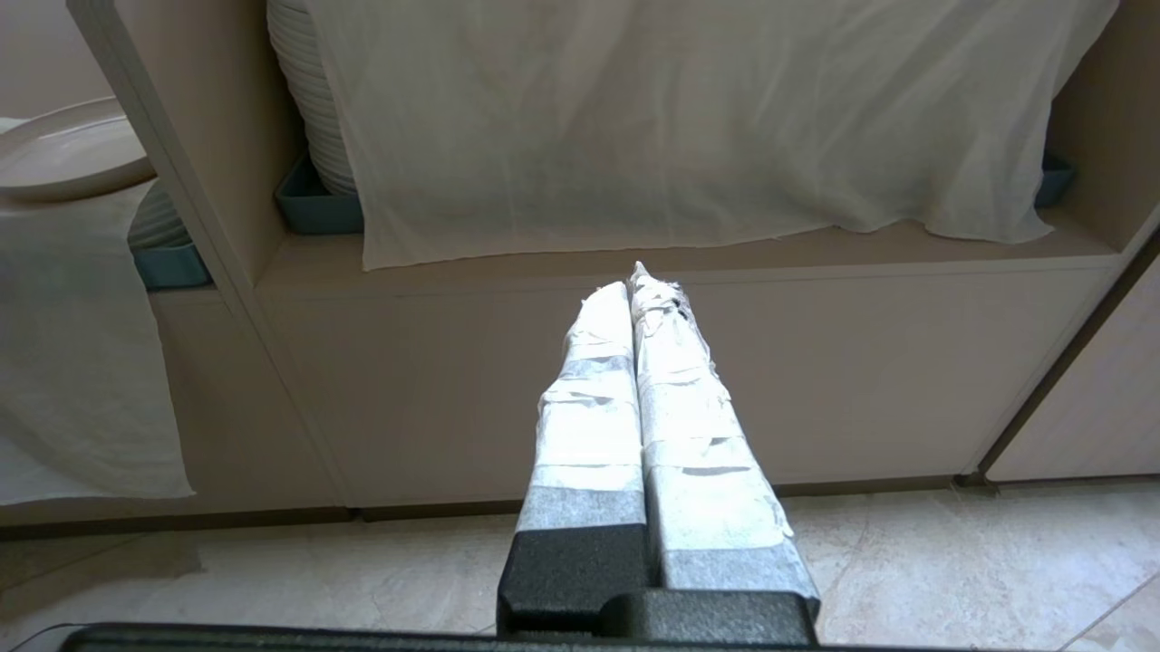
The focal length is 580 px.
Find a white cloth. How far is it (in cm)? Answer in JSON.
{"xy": [569, 125], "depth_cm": 51.8}
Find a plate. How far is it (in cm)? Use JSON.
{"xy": [74, 157], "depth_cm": 55.0}
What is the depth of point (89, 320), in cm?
51.0
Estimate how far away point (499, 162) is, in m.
0.532
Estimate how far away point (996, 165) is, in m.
0.521
